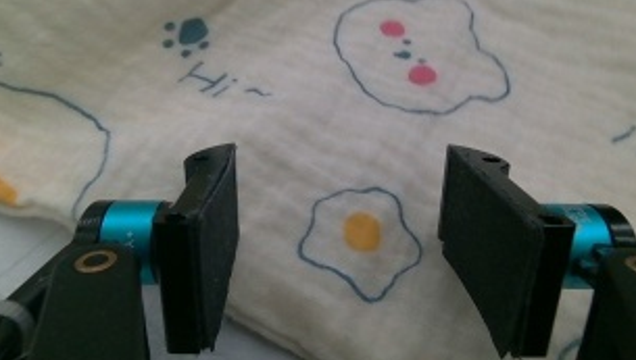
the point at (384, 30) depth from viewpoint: 153 mm
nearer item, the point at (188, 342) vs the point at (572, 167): the point at (188, 342)
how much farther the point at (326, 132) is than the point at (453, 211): 38 mm
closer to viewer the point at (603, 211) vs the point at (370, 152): the point at (603, 211)
